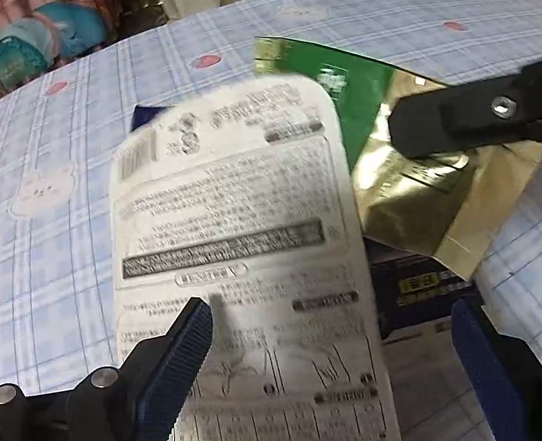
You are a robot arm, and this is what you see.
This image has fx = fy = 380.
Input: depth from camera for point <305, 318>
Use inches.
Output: 4.7in.
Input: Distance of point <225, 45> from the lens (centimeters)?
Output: 35.7cm.
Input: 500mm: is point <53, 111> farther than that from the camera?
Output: Nope.
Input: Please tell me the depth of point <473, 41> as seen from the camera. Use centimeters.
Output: 32.5cm.
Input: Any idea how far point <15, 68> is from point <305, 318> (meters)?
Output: 0.492m.
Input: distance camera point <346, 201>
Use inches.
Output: 4.8in.
